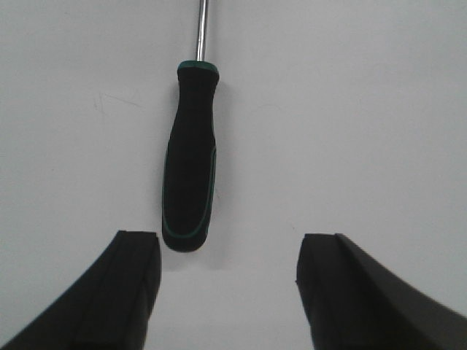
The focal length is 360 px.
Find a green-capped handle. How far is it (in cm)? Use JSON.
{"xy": [190, 157], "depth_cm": 21.6}
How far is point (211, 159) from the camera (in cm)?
21.9
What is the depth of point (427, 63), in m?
0.25
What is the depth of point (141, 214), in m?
0.22
